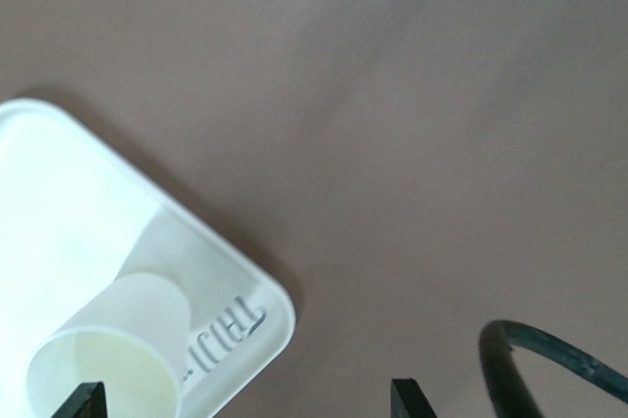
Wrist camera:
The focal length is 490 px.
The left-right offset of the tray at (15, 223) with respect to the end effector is 14.9 cm left.
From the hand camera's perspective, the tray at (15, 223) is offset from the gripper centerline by 3.7 cm up.
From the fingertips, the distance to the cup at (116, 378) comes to 13.5 cm.
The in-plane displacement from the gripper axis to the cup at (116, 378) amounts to 7.9 cm left and 4.5 cm down.
